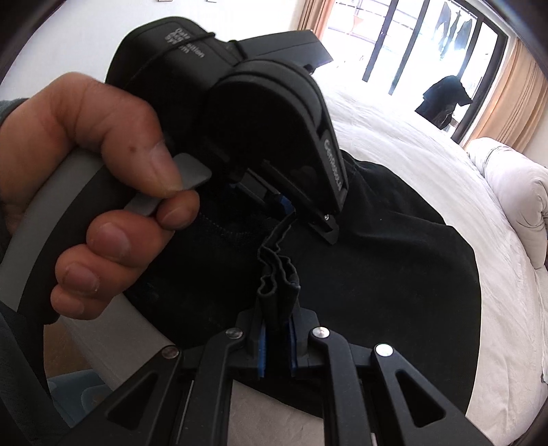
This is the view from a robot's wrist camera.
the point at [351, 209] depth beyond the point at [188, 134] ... 13.3 cm
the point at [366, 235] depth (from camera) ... 18.1 cm
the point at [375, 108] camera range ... 57.1 cm
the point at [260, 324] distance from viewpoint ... 8.6 cm
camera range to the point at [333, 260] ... 17.5 cm
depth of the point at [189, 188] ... 7.1 cm
